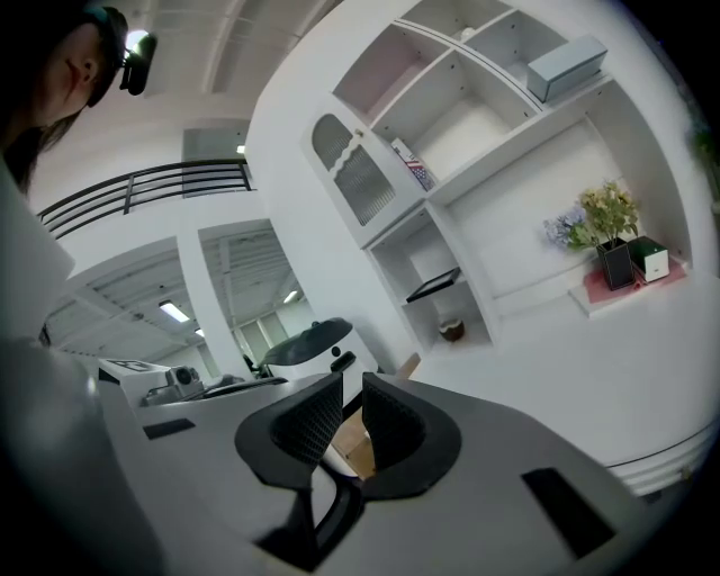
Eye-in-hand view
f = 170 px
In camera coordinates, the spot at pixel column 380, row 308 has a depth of 1050 millimeters.
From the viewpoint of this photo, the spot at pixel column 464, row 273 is 441 millimeters away.
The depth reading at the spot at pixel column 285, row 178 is 1291 millimeters.
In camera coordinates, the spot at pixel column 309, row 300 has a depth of 1645 millimeters.
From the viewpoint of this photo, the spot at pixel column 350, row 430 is 513 millimeters away.
